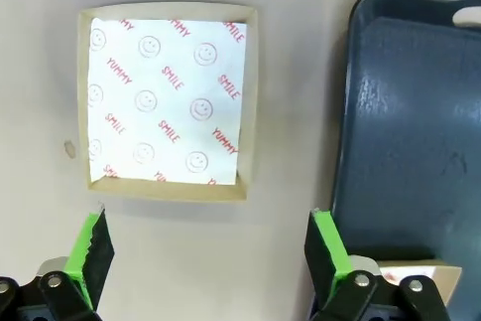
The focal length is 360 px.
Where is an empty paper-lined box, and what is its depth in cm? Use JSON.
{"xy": [168, 100], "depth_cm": 28.7}
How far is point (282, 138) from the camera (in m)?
0.287
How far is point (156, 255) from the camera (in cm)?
32.3
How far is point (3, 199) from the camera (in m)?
0.328
